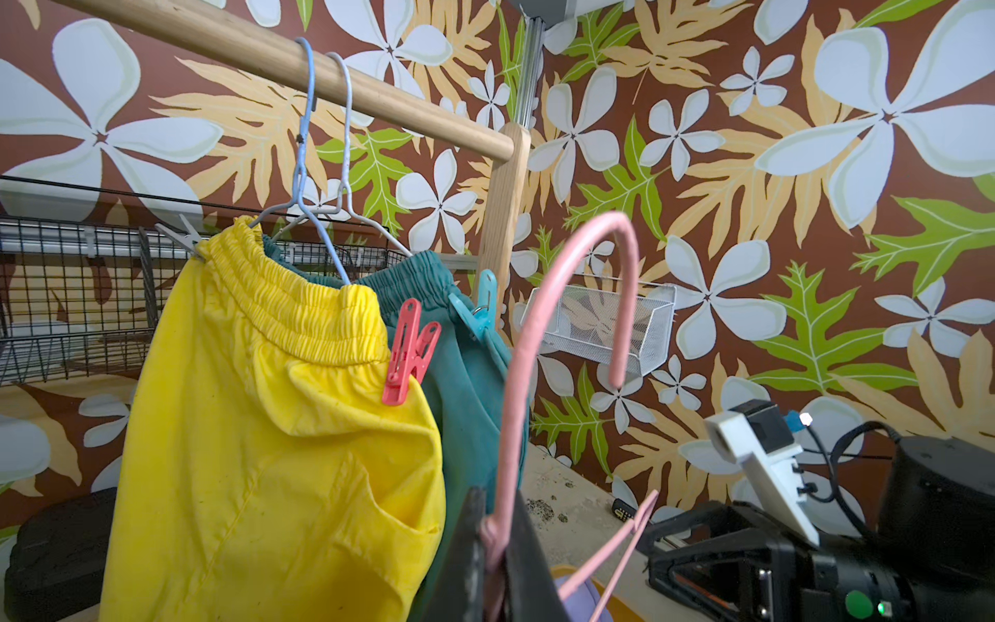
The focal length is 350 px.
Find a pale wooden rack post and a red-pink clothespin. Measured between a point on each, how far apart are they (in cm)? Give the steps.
Pale wooden rack post: pixel (188, 24), depth ≈ 20.4 cm
Red-pink clothespin: pixel (412, 348), depth ≈ 19.2 cm
Difference across the image ≈ 22.1 cm
Depth difference = 20.4 − 19.2 = 1.2 cm
Straight-line distance = √(difference across the image² + depth difference²) = √(22.1² + 1.2²) = 22.1 cm
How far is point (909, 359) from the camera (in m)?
0.482
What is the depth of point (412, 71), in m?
0.652
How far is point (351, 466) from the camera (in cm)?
21.3
